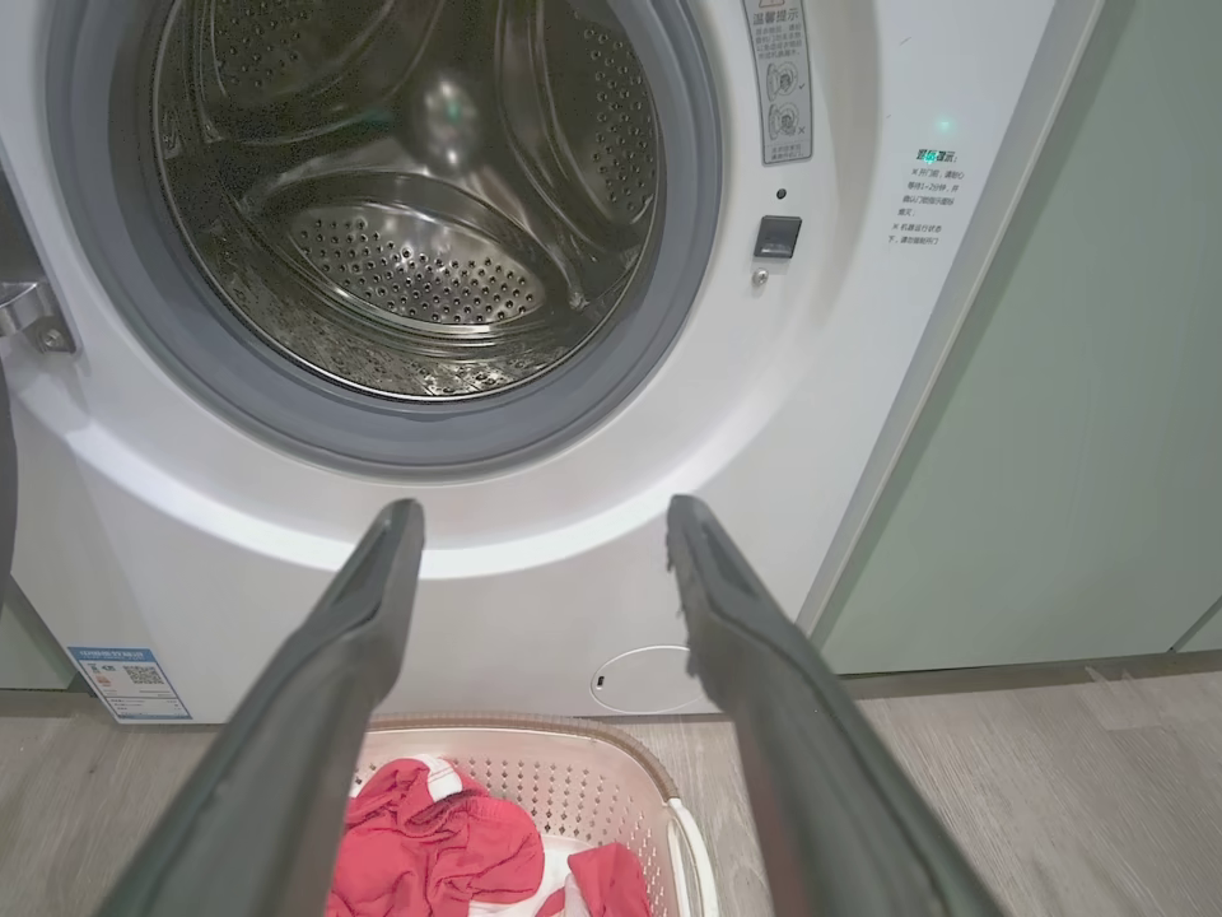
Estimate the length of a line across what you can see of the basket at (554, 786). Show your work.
Physical span ≈ 23.4 cm
Edge pixels: (396, 717), (707, 854)
Span in the image = √((707 − 396)² + (854 − 717)²) = 340 px
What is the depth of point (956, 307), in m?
0.355
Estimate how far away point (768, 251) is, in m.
0.339
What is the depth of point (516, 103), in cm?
32.9
